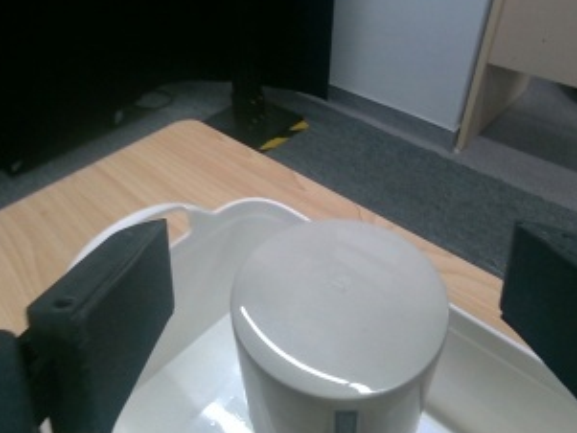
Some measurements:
- Depth of the cup at (338, 319) from the viewer? Report lengths in centimetres.
- approximately 10.2 cm
- How long would a straight line from the cup at (338, 319) to the spot at (81, 361) be? Report lengths in centimetres.
- approximately 5.8 cm
- Depth reading at the spot at (332, 22)? Report lengths in centimetres.
- approximately 152.8 cm
